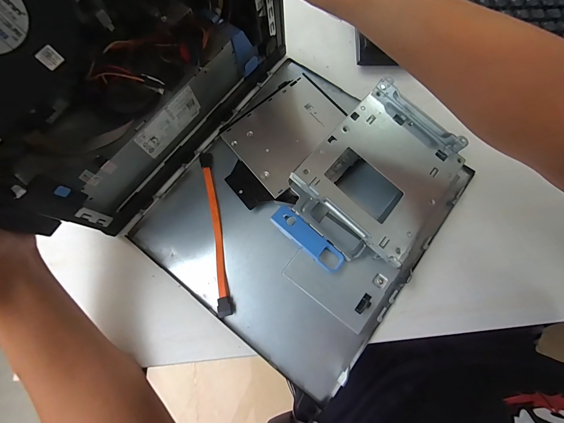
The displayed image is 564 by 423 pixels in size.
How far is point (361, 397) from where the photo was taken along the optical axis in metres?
0.431

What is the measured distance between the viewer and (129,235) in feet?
1.046

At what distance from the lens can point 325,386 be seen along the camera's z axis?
0.274m

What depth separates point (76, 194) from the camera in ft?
0.819

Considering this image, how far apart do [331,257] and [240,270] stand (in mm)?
98

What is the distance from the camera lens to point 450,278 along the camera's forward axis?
0.938 ft

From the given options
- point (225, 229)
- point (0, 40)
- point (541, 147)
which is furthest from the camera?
point (225, 229)

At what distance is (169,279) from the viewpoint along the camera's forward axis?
30.1 cm

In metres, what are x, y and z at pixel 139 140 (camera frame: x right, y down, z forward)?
(-0.140, -0.070, 0.279)

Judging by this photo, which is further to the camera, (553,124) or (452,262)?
(452,262)

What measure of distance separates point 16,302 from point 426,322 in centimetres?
34.8

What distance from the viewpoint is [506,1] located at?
1.109 feet

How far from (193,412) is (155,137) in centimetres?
98.1

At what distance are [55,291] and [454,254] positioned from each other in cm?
38.2

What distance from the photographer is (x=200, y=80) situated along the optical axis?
29.3 cm

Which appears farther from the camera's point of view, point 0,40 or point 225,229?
point 225,229

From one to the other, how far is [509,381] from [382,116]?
1.438ft

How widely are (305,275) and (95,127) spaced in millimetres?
249

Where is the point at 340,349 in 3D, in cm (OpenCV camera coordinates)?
(5.9, 13.7, 28.4)

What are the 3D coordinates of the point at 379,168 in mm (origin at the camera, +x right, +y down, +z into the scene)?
(96, -43, 274)

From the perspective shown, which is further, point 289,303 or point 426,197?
point 289,303

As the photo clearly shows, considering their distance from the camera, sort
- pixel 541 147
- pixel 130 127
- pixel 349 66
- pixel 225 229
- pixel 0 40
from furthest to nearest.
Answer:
pixel 349 66 → pixel 225 229 → pixel 130 127 → pixel 541 147 → pixel 0 40

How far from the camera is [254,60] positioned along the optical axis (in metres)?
0.328
